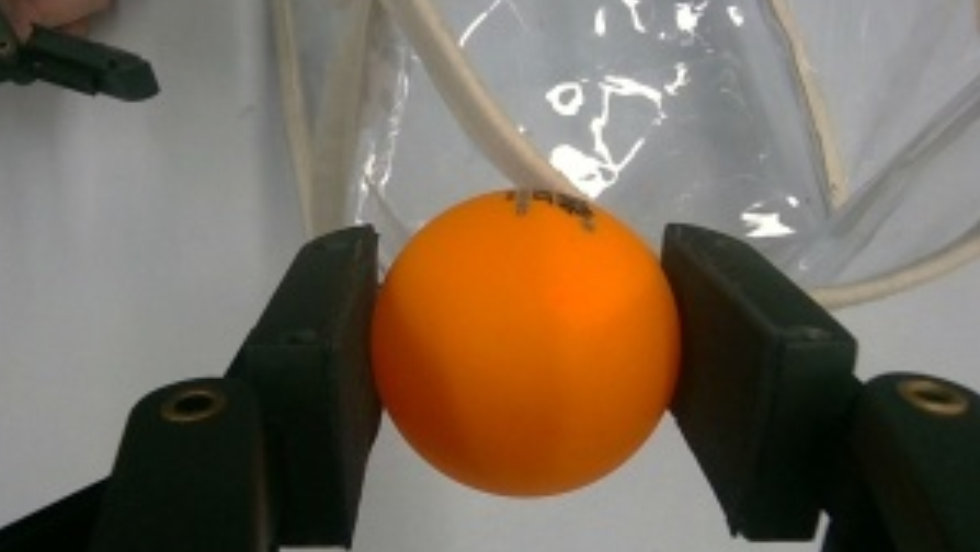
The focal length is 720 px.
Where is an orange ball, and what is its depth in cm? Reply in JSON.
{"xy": [524, 317], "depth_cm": 8.9}
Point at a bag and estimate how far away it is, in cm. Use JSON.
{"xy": [827, 80], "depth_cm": 33.4}
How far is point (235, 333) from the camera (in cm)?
32.1
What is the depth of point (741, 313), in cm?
8.3
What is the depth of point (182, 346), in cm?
32.0
